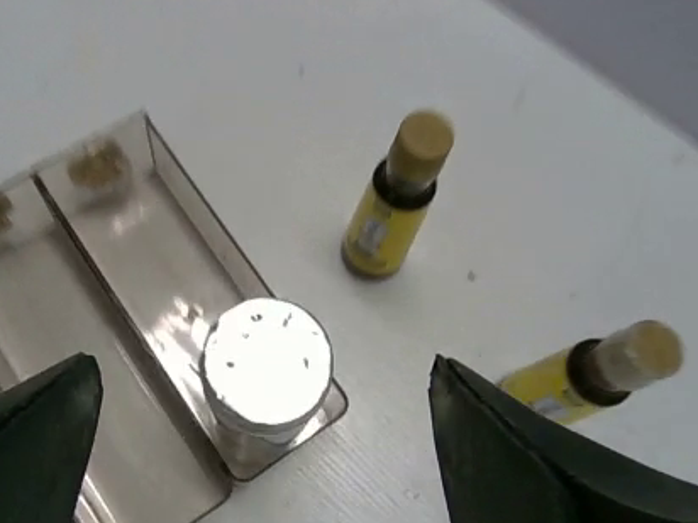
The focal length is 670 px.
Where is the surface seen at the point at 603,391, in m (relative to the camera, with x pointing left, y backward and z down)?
(-0.129, -0.346, 0.067)

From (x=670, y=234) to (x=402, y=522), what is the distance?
0.981ft

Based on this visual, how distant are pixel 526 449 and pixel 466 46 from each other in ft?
1.68

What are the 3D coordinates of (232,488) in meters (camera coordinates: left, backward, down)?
(0.072, -0.397, 0.140)

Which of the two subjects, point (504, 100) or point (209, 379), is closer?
point (209, 379)

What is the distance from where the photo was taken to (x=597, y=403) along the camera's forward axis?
352mm

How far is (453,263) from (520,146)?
11.8cm

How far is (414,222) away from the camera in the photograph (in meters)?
0.39

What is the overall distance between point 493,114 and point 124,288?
0.31 meters

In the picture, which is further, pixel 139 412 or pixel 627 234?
pixel 627 234

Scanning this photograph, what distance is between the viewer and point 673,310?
0.50 m

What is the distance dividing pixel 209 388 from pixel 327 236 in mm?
217

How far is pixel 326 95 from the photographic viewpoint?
1.713ft

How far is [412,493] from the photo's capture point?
16.41 inches

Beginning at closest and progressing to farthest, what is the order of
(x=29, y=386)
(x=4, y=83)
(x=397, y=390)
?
(x=29, y=386)
(x=397, y=390)
(x=4, y=83)

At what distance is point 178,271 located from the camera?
1.470 ft

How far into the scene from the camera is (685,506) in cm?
7.1

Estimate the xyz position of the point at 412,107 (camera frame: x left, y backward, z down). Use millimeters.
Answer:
(-48, -530, -119)

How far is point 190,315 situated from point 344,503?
15.8 cm

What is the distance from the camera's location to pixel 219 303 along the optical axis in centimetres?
44.4

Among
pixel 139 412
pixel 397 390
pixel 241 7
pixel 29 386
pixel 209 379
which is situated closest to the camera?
pixel 29 386

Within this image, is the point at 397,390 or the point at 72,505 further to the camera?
the point at 397,390

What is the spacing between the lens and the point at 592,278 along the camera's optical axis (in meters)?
0.50
